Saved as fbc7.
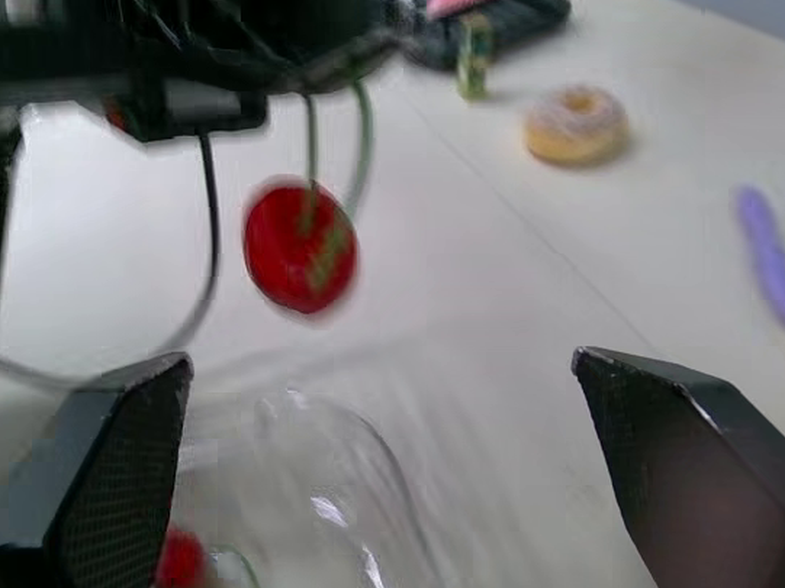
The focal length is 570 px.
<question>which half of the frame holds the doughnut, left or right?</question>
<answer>right</answer>
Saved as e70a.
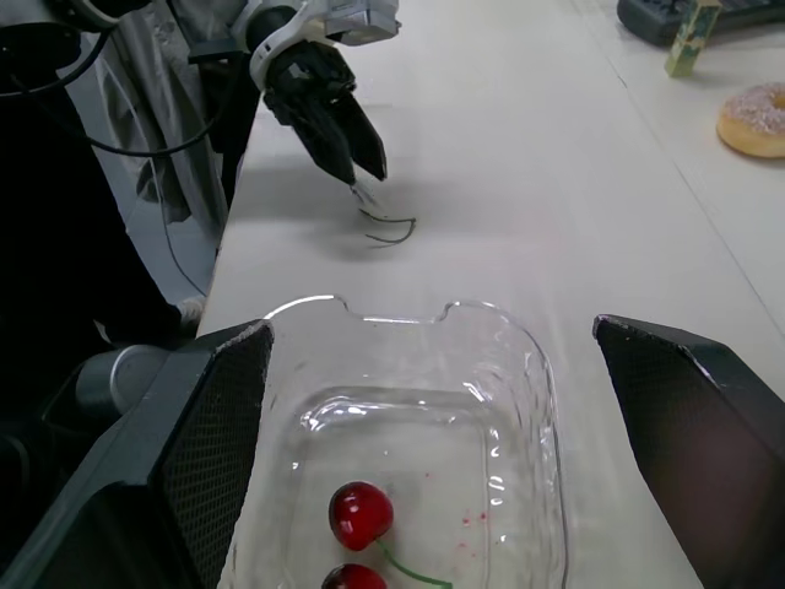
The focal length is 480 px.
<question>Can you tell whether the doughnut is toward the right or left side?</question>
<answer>right</answer>
